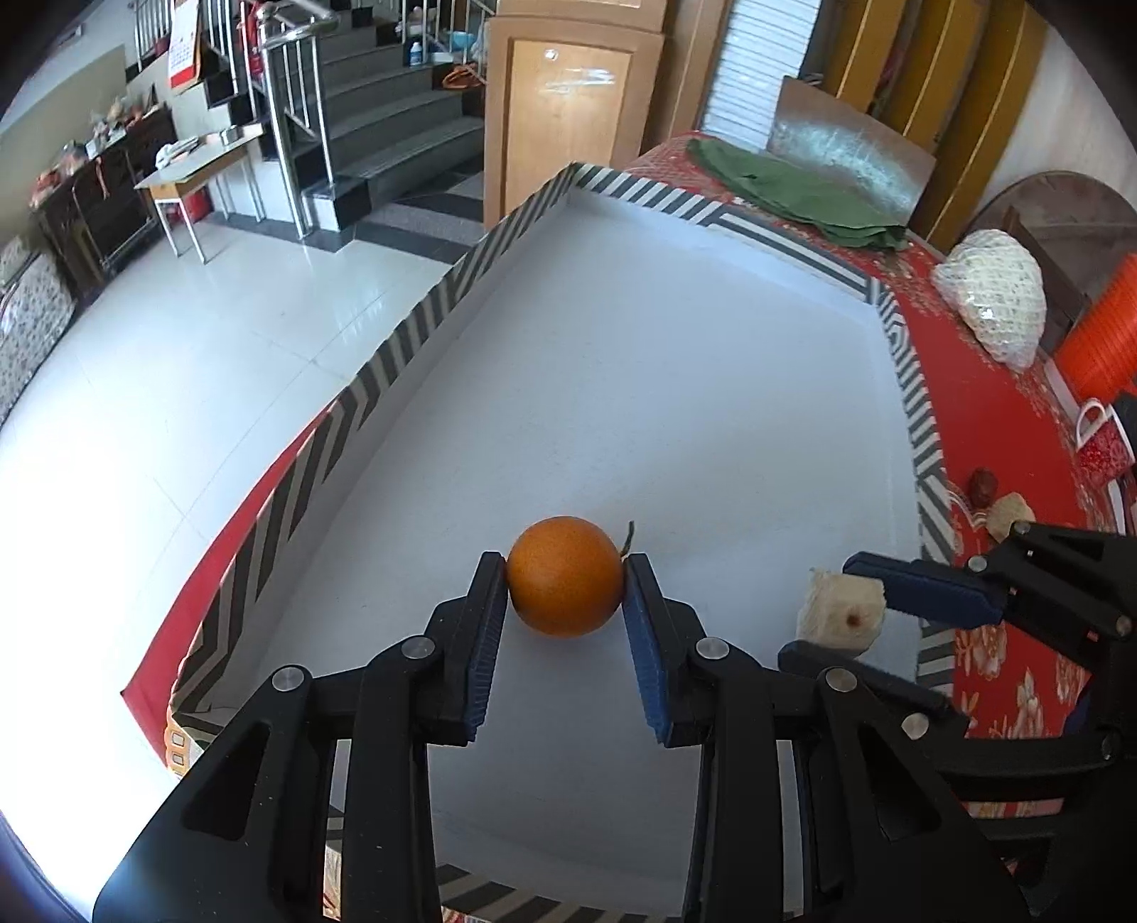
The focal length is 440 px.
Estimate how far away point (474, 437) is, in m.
0.158
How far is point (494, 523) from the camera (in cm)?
14.3
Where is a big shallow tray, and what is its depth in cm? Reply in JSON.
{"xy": [613, 363], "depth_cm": 18.5}
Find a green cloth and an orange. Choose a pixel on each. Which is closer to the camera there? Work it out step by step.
Green cloth: at (779, 187), depth ≈ 32.7 cm
Orange: at (562, 569), depth ≈ 10.1 cm
Comparison: 10.1 < 32.7
Answer: orange
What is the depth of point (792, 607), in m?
0.138
